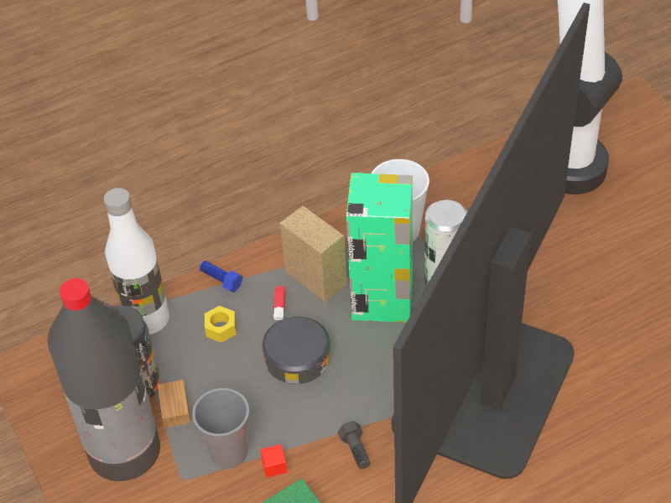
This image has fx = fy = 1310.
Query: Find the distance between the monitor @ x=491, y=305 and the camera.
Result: around 1.44 m
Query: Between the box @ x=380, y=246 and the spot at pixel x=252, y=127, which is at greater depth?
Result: the spot at pixel x=252, y=127
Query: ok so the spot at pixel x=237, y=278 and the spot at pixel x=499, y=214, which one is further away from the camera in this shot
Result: the spot at pixel x=237, y=278
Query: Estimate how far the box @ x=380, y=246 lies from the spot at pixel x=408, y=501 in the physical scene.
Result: around 0.33 m
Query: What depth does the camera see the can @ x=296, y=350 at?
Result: around 1.62 m
